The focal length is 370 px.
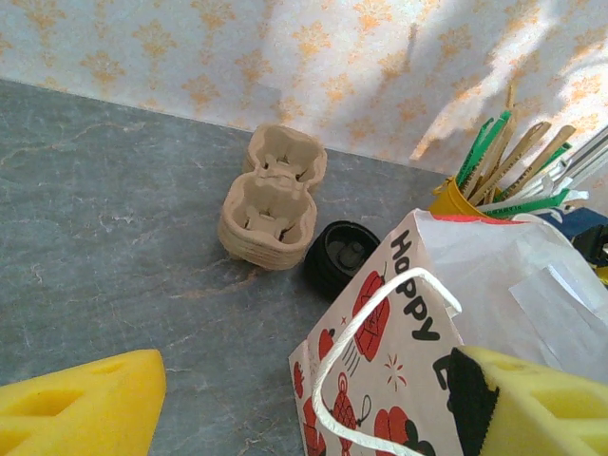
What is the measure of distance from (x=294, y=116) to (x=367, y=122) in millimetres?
132

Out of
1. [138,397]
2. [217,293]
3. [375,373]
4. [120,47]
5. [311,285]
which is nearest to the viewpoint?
[138,397]

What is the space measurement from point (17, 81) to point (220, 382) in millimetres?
518

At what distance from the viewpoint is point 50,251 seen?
397 millimetres

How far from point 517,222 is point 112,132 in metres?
0.513

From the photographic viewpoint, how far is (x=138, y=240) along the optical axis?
0.439 metres

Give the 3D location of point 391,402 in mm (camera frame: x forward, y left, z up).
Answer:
(213, -53, -99)

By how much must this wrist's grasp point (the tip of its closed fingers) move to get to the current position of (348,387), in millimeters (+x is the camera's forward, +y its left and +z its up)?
(172, -34, -78)

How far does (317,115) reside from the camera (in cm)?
65.2

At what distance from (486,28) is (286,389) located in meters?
0.583

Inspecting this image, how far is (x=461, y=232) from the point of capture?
246 millimetres

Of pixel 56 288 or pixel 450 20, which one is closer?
pixel 56 288

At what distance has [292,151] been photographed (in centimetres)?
53.8

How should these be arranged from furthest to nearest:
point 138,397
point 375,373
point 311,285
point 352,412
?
point 311,285
point 352,412
point 375,373
point 138,397

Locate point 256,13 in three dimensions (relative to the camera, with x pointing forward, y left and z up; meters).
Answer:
(0.513, 0.060, 0.298)

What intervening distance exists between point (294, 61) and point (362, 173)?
218 millimetres

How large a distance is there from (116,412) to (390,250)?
0.181 meters

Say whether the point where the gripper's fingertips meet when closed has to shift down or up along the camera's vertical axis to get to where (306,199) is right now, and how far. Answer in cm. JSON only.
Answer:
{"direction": "up", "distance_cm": 7.1}

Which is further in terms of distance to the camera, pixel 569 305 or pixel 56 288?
pixel 56 288

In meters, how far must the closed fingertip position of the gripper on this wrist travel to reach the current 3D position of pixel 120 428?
0.042

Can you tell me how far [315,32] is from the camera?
0.541 m

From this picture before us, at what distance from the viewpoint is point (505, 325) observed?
11.17 inches

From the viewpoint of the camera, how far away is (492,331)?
0.968ft

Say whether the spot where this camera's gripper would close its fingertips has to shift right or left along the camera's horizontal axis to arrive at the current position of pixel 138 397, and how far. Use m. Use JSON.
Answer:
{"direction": "left", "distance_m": 0.037}

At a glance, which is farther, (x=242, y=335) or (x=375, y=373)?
(x=242, y=335)

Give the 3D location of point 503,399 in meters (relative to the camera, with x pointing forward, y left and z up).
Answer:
(0.068, -0.037, -0.031)

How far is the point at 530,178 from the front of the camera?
515 millimetres
